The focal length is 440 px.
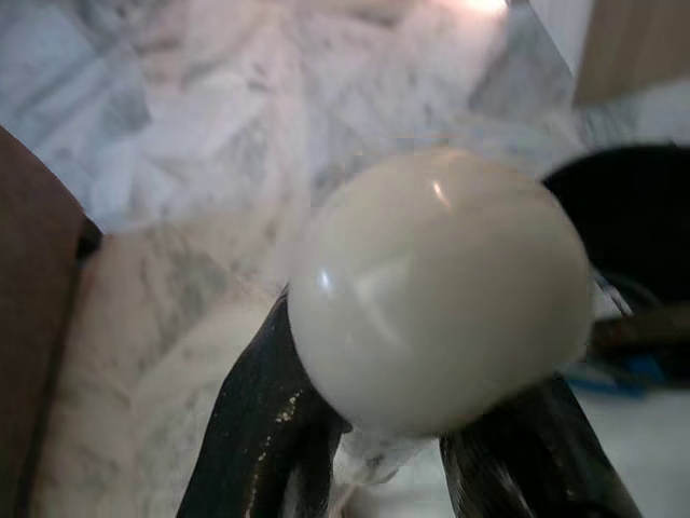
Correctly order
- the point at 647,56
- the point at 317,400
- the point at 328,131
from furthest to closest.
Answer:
the point at 328,131 > the point at 647,56 > the point at 317,400

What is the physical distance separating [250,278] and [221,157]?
0.394 m

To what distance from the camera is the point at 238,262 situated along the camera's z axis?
958mm

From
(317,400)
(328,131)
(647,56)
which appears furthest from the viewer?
(328,131)

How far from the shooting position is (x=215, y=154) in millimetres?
1150

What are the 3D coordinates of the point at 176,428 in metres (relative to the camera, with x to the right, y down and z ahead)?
(-0.324, 0.325, 0.830)

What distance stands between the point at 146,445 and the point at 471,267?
0.940 metres

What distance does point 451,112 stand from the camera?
97.5 cm

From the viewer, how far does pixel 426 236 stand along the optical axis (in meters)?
0.065

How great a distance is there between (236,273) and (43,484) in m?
0.551

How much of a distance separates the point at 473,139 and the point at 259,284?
546 mm

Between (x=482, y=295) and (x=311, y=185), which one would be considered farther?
(x=311, y=185)

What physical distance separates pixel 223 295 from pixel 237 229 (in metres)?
0.162

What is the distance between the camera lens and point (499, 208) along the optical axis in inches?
2.67

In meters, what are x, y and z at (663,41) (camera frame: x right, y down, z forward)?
(0.586, -0.399, 0.806)

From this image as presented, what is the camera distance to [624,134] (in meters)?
0.849

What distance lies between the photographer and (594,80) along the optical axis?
84.8 cm

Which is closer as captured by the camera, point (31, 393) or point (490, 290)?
point (490, 290)

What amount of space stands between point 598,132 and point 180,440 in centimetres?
100.7

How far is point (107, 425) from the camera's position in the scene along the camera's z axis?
87.4cm

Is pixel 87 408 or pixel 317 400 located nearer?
pixel 317 400

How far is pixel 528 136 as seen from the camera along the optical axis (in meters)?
0.893

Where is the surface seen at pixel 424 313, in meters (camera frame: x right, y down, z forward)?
(0.011, 0.008, 0.064)
